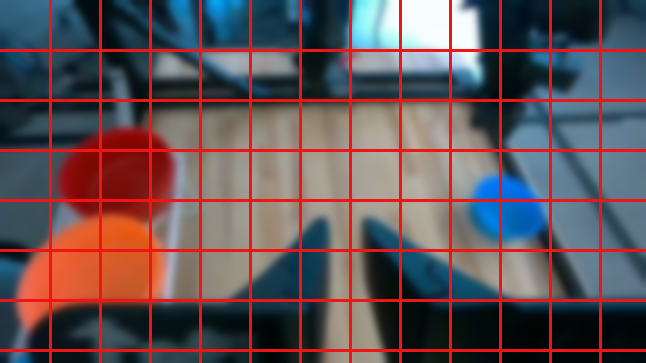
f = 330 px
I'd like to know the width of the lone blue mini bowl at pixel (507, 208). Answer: approx. 12.2 cm
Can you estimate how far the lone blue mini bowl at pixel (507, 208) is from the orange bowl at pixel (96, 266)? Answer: approx. 62.9 cm
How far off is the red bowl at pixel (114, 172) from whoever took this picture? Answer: approx. 41.8 cm
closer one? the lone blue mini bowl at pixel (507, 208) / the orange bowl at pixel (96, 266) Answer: the orange bowl
